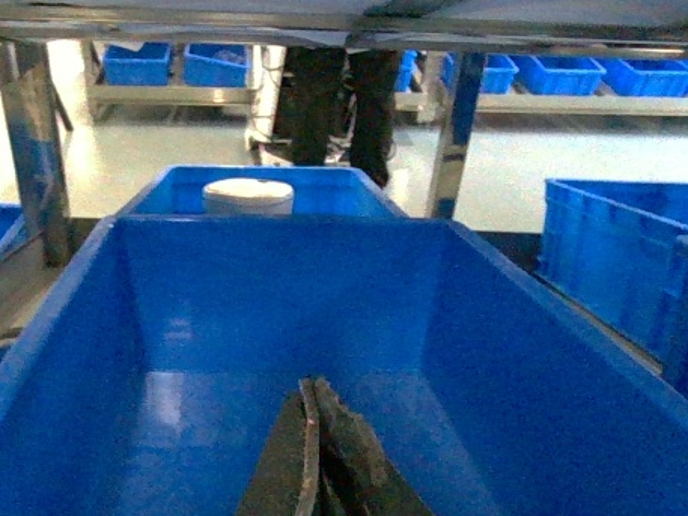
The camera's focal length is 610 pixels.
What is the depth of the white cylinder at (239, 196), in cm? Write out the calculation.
Actual span ≈ 14.2 cm
Opposite edges: (203, 196), (294, 196)
Span in the image = 294 − 203 = 91 px
Distance = focal length × actual span / span in the image = 610 × 14.2 / 91 = 95.2 cm
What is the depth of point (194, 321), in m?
0.63
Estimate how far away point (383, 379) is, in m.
0.64
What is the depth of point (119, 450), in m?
0.52
